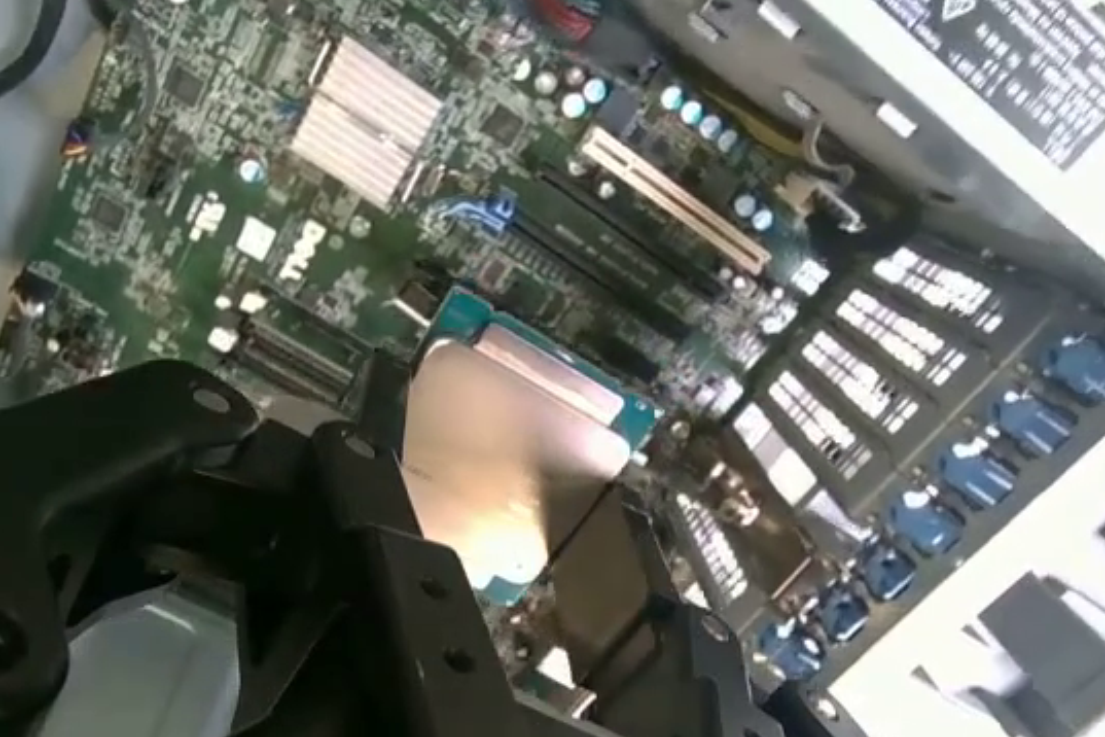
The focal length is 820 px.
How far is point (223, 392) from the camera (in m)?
0.107
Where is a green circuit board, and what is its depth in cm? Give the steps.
Pixel: (159, 208)
Edges: (54, 197), (772, 197)
Apparent size = 772 - 54 = 718 px
Actual size ≈ 28.4 cm
Distance from the camera = focal length × actual size / apparent size = 820 × 28.4 / 718 = 32.4 cm
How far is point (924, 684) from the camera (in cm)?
47.2
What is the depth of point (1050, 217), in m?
0.187
